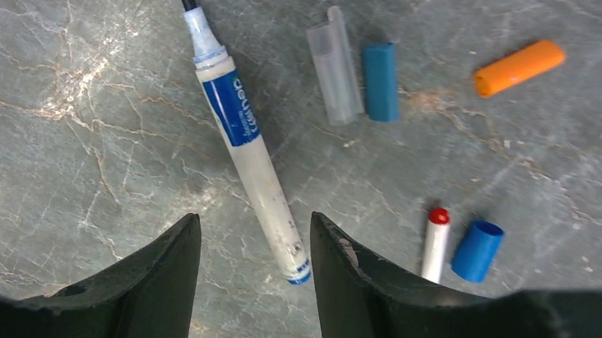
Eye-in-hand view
(1) If the red cap near x=438, y=217 should be pushed away from the orange cap near x=533, y=61, do the fingers go on its left or right side in the camera image?
Solution: right
(2) Sliding the camera sideways to centre the blue cap near x=477, y=250, which way should it move, right or left?
Solution: right
(3) Always grabbing the rightmost remaining item in view, which of the orange cap near x=533, y=61 or the red cap near x=438, y=217 gets picked second?
Solution: the red cap
(4) Should someone behind the camera, looking the same way, grab the blue cap near x=477, y=250 with their right or left hand to avoid reaching across their body?
Solution: right
(5) Treating the picture as a map oriented with north at the top, which is further south: the blue cap near x=477, y=250 or the orange cap near x=533, y=61?
Solution: the blue cap
